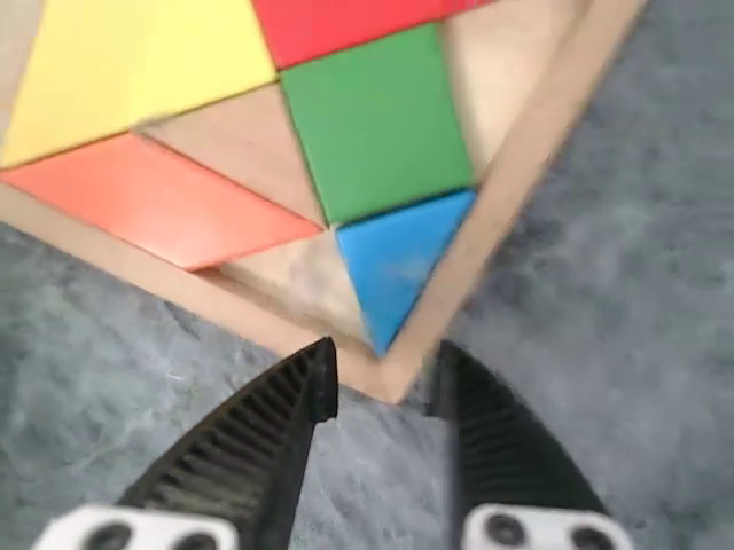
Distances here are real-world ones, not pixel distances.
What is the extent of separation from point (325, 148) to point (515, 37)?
0.05 m

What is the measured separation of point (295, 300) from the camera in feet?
0.48

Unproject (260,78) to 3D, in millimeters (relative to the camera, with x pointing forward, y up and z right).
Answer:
(127, 46, -24)

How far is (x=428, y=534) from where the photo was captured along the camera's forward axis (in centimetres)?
16.8

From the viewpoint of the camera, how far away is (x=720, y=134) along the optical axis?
125 mm

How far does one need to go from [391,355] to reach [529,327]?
0.04 m

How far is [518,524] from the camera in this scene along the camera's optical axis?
74mm

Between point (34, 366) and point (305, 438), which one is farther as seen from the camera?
point (34, 366)

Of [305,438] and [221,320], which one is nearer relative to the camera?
[305,438]

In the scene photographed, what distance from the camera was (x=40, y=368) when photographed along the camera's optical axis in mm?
155

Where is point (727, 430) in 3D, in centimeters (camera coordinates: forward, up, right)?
(15.1, -4.7, 10.6)

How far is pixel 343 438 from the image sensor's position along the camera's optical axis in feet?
0.52

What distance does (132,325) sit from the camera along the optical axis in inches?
5.88

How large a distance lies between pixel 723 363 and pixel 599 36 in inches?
3.73

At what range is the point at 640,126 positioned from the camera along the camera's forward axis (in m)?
0.13

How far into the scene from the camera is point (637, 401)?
0.490ft

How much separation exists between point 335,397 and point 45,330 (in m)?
0.09

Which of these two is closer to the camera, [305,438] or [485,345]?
[305,438]

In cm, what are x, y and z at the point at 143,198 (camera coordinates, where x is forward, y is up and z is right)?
(13.8, 1.9, -5.7)

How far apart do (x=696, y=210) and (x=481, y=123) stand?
58 millimetres

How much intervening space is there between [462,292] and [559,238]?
2.8cm
